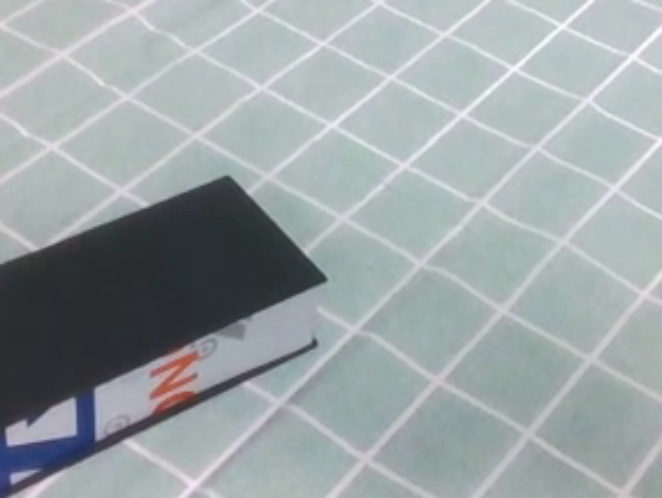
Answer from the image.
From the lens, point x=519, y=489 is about 48.9 cm away.
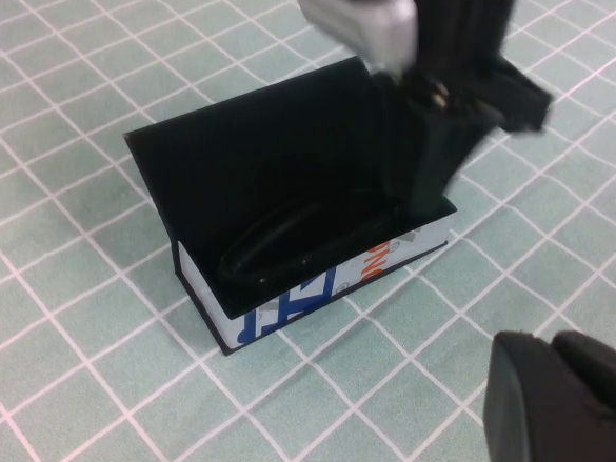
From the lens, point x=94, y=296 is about 38.0 cm away.
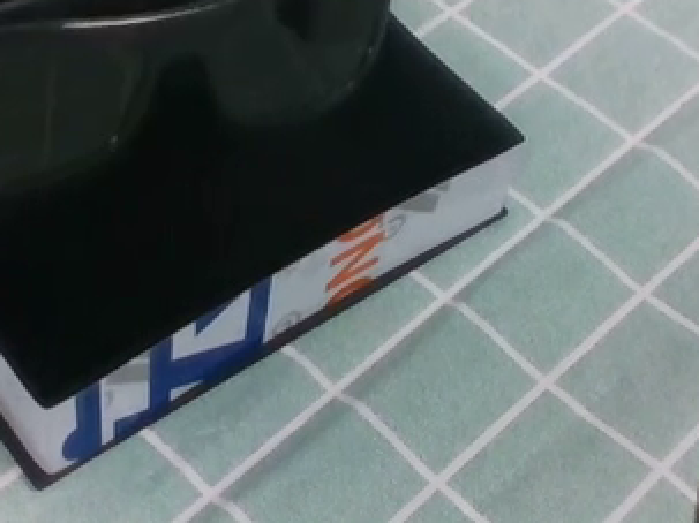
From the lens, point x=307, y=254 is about 36.0 cm away.
